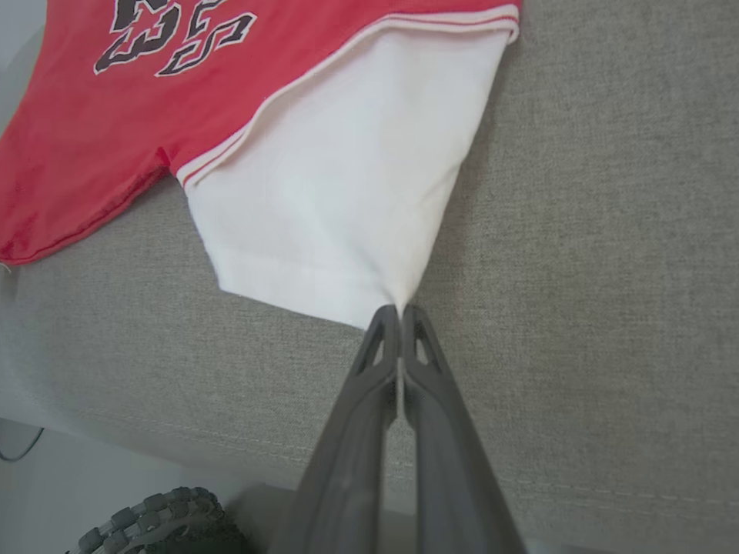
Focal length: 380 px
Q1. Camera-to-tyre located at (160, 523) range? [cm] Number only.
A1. 41.7

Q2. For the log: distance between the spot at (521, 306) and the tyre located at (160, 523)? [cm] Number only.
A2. 47.5

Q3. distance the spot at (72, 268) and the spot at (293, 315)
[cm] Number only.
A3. 16.5

